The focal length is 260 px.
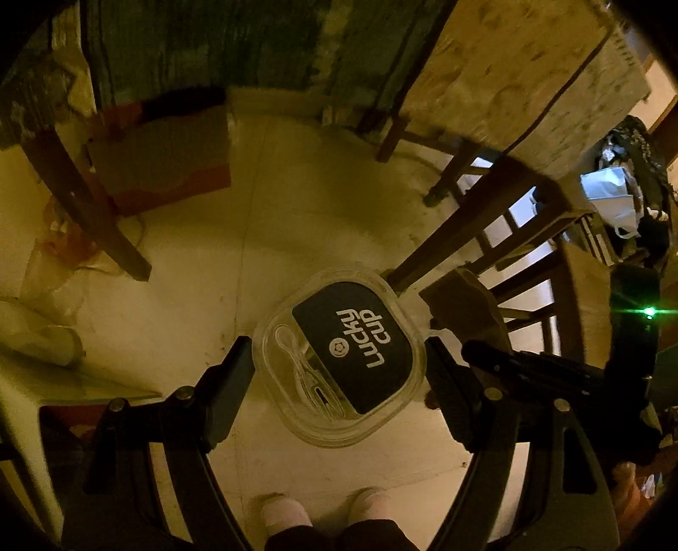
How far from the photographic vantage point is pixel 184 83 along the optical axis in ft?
0.406

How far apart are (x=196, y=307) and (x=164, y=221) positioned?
10.54 inches

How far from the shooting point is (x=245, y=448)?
1.438 ft

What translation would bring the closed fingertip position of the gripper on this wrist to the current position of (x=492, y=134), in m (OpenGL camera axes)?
(0.141, 0.162, -0.054)

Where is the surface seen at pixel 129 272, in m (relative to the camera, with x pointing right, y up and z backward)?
(-0.488, 0.001, -0.459)

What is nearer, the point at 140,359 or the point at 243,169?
the point at 140,359

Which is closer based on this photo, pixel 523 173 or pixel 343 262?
pixel 523 173

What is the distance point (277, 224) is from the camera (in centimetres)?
66.2

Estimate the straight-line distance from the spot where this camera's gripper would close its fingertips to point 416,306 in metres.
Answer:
0.590

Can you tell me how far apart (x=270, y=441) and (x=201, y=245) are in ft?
1.604

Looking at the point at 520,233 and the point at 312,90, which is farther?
the point at 520,233

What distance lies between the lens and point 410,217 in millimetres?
798

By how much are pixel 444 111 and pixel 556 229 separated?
2.223 feet

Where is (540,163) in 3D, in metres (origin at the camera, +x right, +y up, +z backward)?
(0.228, 0.124, -0.209)

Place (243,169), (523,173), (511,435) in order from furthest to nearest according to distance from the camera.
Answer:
(243,169), (523,173), (511,435)

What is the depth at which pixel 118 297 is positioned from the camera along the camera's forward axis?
1.536 ft

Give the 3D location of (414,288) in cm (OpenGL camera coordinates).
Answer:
(20.8, -4.3, -70.0)

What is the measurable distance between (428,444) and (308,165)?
88.2 centimetres

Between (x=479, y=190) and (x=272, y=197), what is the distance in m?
0.537

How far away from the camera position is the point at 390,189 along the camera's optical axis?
82.1cm

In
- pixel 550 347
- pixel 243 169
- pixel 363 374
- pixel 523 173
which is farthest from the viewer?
pixel 243 169

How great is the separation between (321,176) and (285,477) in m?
0.825

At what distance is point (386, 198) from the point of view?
0.802 meters

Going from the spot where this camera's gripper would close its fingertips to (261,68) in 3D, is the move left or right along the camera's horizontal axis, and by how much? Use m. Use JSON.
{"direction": "left", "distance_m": 0.052}

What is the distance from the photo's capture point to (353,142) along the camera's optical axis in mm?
878

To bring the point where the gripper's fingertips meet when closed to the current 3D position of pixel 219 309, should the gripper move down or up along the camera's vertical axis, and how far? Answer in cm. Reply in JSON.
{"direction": "down", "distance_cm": 4.8}

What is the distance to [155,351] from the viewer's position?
0.460 meters
